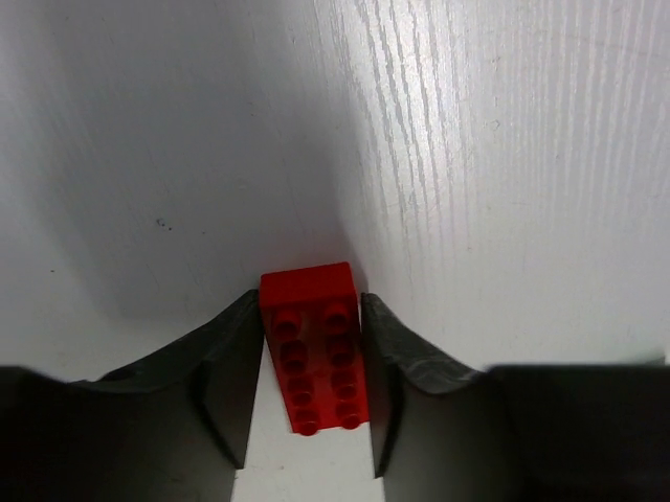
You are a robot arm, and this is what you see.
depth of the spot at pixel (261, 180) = 0.130 m
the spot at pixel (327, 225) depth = 0.139 m
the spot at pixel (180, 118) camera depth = 0.119 m
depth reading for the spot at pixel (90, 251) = 0.137 m
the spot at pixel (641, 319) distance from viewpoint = 0.172 m
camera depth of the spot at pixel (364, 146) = 0.127 m
